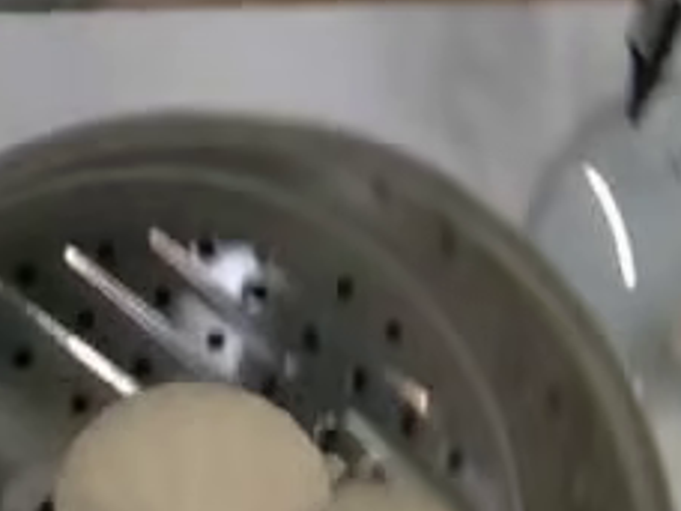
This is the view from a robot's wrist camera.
Question: Straight-line distance, the surface at (380, 228) to the surface at (213, 231)?
Answer: About 57mm

Question: How much deeper does the surface at (70, 109) sit in the image than the surface at (213, 231)?
Answer: About 127mm

Question: Estimate how far the surface at (628, 246) lies from the surface at (16, 333) in the physical scene.
Answer: About 390mm

Question: Depth-wise, the surface at (628, 246) or the surface at (566, 389): which comes first?
Answer: The surface at (566, 389)

Question: Which sits closer to the camera, the surface at (350, 231) or the surface at (16, 333), in this frame?
Answer: The surface at (16, 333)

Question: depth from camera for the surface at (380, 228)
Answer: About 348mm

